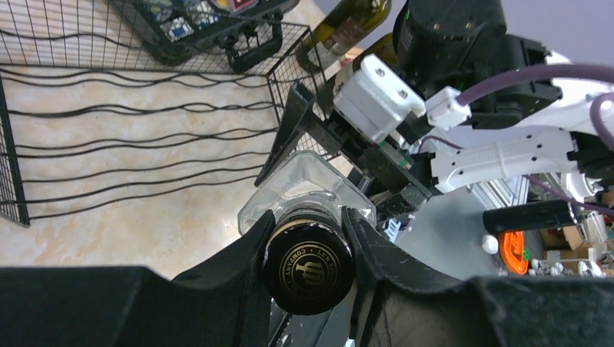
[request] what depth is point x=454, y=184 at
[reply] 52 cm.
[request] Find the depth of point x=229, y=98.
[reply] 53 cm.
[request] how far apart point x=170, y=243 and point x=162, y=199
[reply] 6 cm.
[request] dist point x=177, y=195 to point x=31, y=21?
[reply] 28 cm.
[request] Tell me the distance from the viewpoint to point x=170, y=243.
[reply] 43 cm.
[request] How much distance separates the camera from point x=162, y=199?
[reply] 44 cm.
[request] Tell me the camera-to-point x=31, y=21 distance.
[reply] 40 cm.
